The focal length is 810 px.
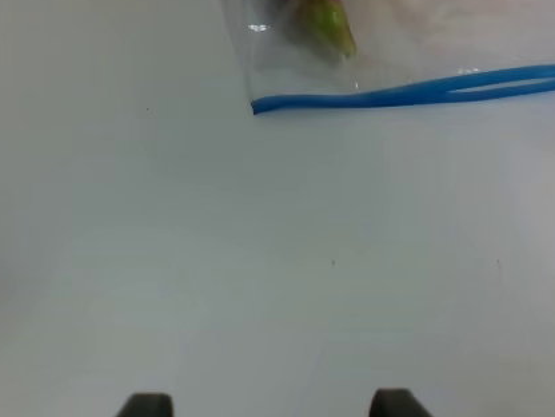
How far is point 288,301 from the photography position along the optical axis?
384 mm

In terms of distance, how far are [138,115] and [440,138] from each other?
0.548 feet

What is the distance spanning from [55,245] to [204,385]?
0.100 metres

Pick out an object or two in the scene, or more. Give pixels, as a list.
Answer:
- bag (458, 22)
- strip (458, 87)

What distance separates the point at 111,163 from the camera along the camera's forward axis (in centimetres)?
41.4

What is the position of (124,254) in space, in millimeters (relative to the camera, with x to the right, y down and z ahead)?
(-73, 22, 386)

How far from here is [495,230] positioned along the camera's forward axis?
0.422 metres

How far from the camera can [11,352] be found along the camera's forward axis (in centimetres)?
35.0

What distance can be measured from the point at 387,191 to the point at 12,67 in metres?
0.214

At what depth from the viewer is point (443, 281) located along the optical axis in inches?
15.73

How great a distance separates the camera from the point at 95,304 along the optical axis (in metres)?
0.368

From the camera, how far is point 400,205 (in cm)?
42.4

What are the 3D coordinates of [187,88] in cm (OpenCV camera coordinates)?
(-5.0, -6.6, 45.1)

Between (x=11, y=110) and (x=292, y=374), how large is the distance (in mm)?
204

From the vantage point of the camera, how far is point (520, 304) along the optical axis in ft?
1.292
